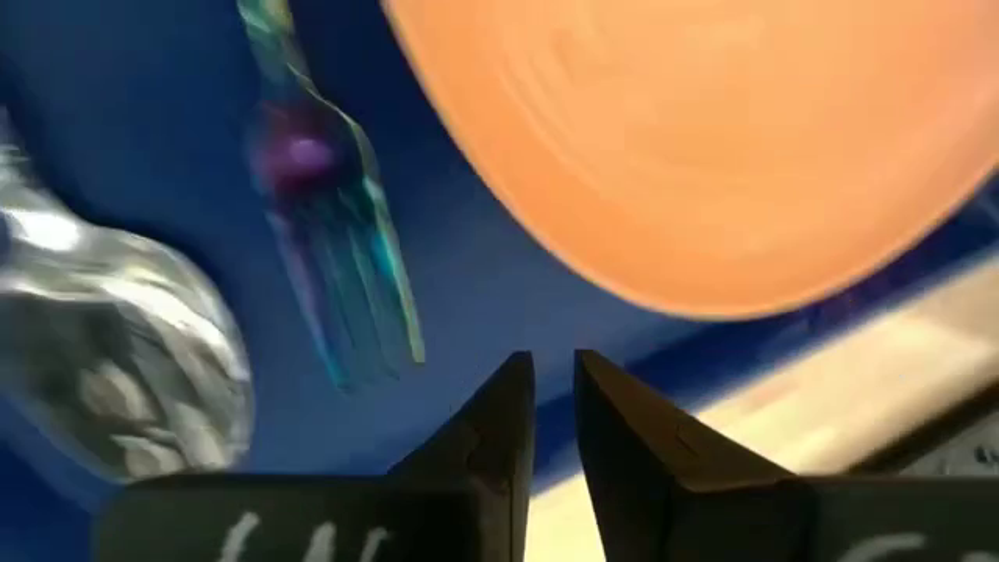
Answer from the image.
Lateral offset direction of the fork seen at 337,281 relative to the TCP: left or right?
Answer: left
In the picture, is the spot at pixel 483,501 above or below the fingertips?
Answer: below
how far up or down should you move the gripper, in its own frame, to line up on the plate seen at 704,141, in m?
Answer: up 0.042 meters
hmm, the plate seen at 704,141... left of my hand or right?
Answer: right
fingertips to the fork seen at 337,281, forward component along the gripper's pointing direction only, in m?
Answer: roughly 0.029 meters
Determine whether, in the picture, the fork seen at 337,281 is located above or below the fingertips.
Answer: above
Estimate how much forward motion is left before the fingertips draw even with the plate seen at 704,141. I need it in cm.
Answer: roughly 6.1 centimeters
